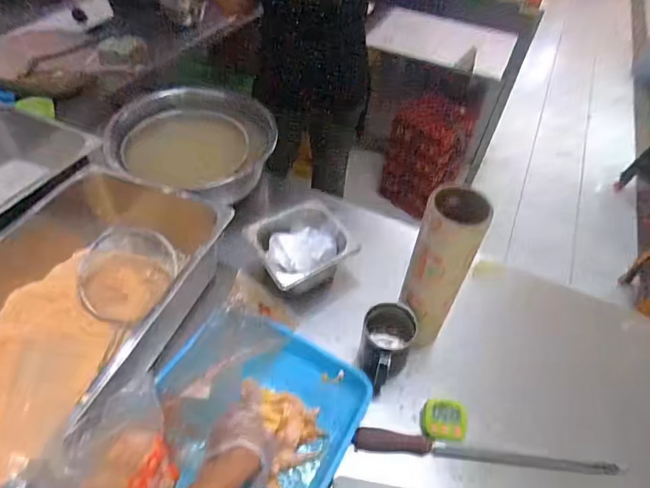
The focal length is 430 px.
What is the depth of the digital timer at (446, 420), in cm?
69.8
